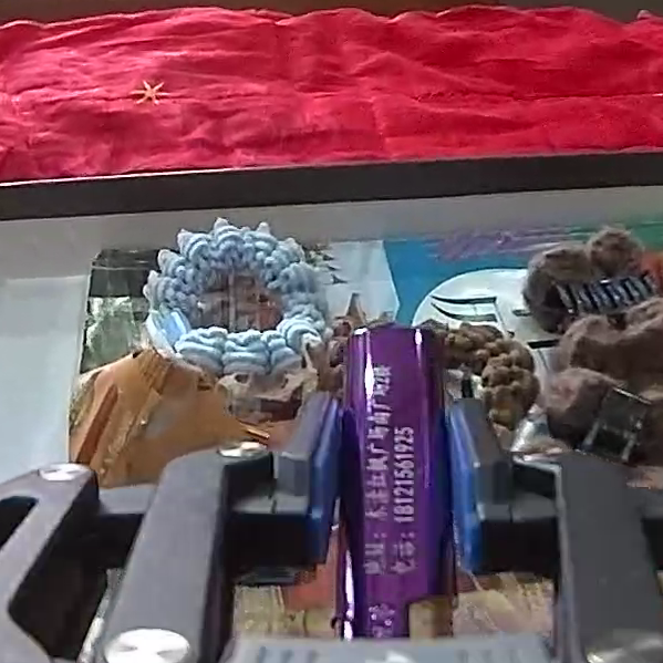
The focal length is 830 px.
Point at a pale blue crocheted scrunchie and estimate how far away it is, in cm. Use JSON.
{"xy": [230, 306], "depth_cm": 25.6}
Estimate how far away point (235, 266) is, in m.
0.263
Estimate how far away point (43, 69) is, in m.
0.425
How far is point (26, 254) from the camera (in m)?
0.275
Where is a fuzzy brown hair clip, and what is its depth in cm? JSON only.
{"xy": [623, 366], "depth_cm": 23.3}
